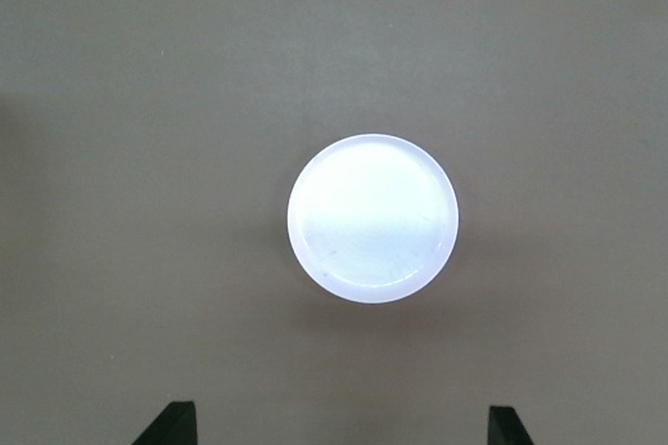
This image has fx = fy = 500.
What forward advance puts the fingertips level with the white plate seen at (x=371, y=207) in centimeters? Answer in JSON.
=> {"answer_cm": 39}
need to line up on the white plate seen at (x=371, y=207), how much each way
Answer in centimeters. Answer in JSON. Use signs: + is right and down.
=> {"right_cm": 1, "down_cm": -5}
